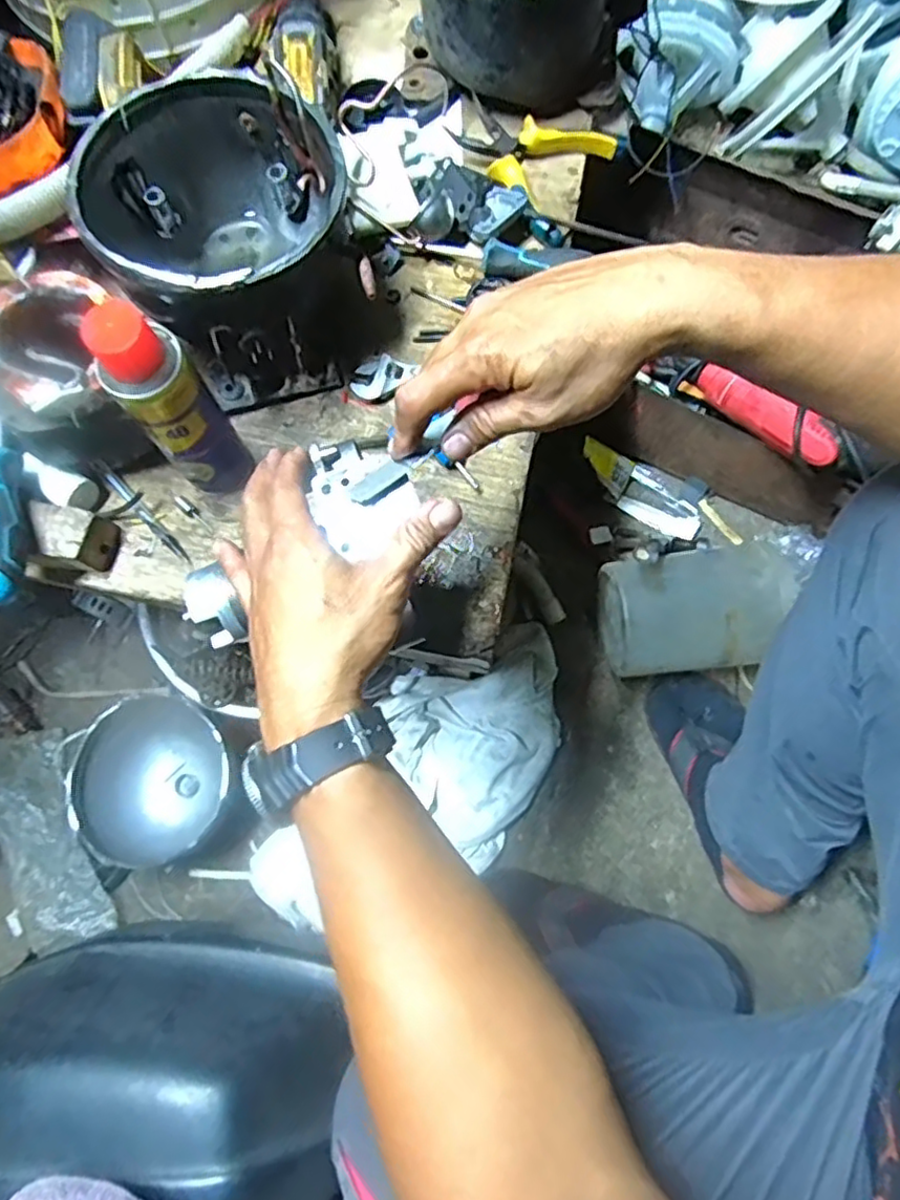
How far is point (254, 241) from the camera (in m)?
0.43
